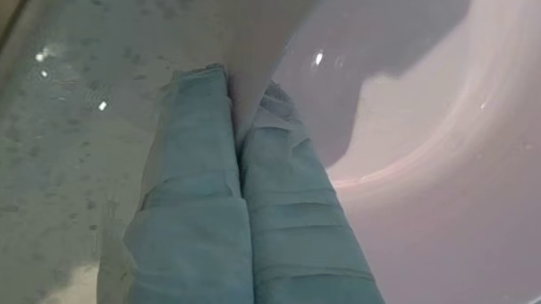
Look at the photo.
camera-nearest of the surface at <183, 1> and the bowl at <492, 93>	The surface at <183, 1>.
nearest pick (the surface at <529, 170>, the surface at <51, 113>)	The surface at <51, 113>.
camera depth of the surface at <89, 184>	0.176 metres.
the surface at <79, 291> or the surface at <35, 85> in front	The surface at <35, 85>.
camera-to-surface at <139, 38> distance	0.161 metres.
